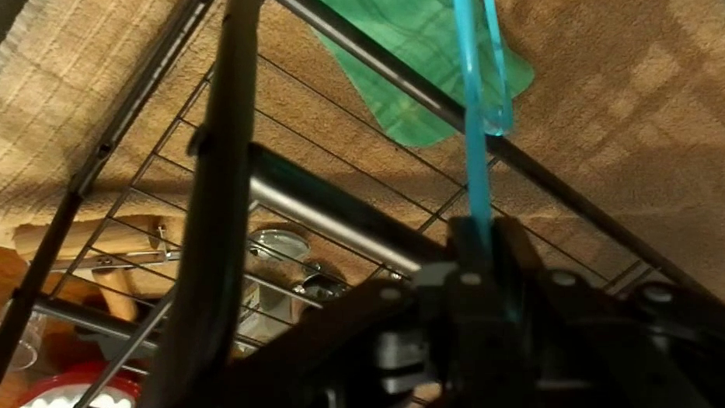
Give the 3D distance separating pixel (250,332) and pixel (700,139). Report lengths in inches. approx. 19.5 inches
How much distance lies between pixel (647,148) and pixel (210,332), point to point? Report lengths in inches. approx. 22.3 inches
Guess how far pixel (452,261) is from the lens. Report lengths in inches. approx. 5.8 inches
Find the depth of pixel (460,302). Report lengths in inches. approx. 4.6 inches
